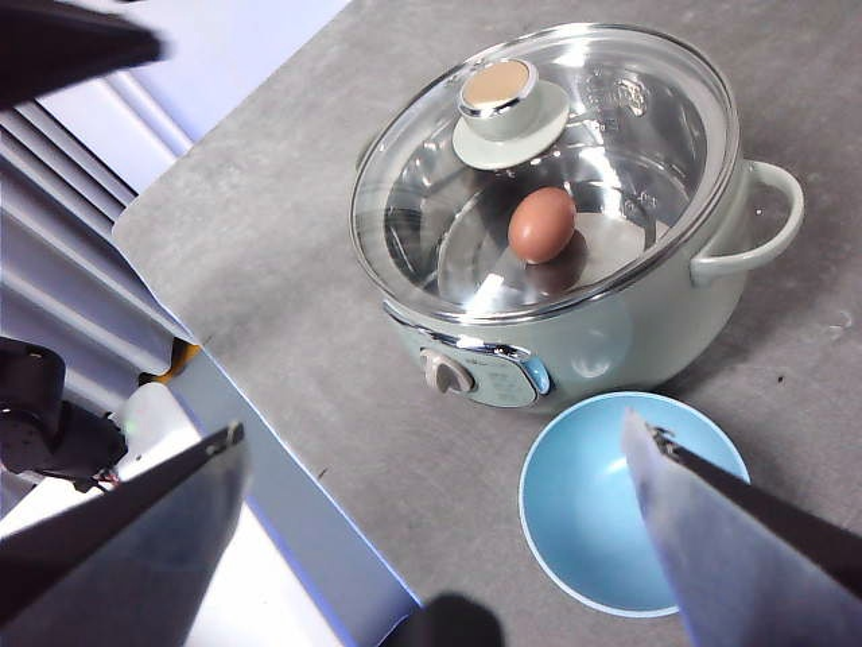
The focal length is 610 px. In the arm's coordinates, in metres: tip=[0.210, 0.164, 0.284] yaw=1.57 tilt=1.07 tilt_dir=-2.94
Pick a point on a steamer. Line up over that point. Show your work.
Steamer: pixel (606, 325)
Where the gripper would land: below the image
Offset right in the image ≈ 0.039 m
Offset up in the image ≈ 0.136 m
Image right, in the arm's axes = (cos(yaw), sin(yaw)) = (cos(1.57), sin(1.57)) = (0.001, 1.000)
Image up, in the arm's axes = (-sin(yaw), cos(yaw)) = (-1.000, 0.001)
Move = offset right × image right + offset up × image up = 0.039 × (0.001, 1.000) + 0.136 × (-1.000, 0.001) = (-0.136, 0.039) m
New position = tip + move = (0.210, 0.164) + (-0.136, 0.039) = (0.074, 0.203) m
Distance to move = √((-0.136)² + 0.039²) = 0.141 m
Lined up to begin with (within 0.02 m)? 0.141 ≥ 0.02, so no
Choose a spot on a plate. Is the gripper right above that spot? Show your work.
Plate: pixel (606, 518)
Where the gripper would land: below the image
Offset right in the image ≈ 0.017 m
Offset up in the image ≈ 0.071 m
Image right, in the arm's axes = (cos(yaw), sin(yaw)) = (cos(1.57), sin(1.57)) = (0.001, 1.000)
Image up, in the arm's axes = (-sin(yaw), cos(yaw)) = (-1.000, 0.001)
Move = offset right × image right + offset up × image up = 0.017 × (0.001, 1.000) + 0.071 × (-1.000, 0.001) = (-0.071, 0.017) m
New position = tip + move = (0.210, 0.164) + (-0.071, 0.017) = (0.139, 0.181) m
Distance to move = √((-0.071)² + 0.017²) = 0.073 m
Lined up (within 0.02 m)? 0.073 ≥ 0.02, so no
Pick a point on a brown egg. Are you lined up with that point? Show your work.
Brown egg: pixel (542, 224)
Where the gripper would land: below the image
Offset right in the image ≈ 0.011 m
Offset up in the image ≈ 0.241 m
Image right, in the arm's axes = (cos(yaw), sin(yaw)) = (cos(1.57), sin(1.57)) = (0.001, 1.000)
Image up, in the arm's axes = (-sin(yaw), cos(yaw)) = (-1.000, 0.001)
Move = offset right × image right + offset up × image up = 0.011 × (0.001, 1.000) + 0.241 × (-1.000, 0.001) = (-0.241, 0.011) m
New position = tip + move = (0.210, 0.164) + (-0.241, 0.011) = (-0.031, 0.175) m
Distance to move = √((-0.241)² + 0.011²) = 0.241 m
Lined up (within 0.02 m)? 0.241 ≥ 0.02, so no
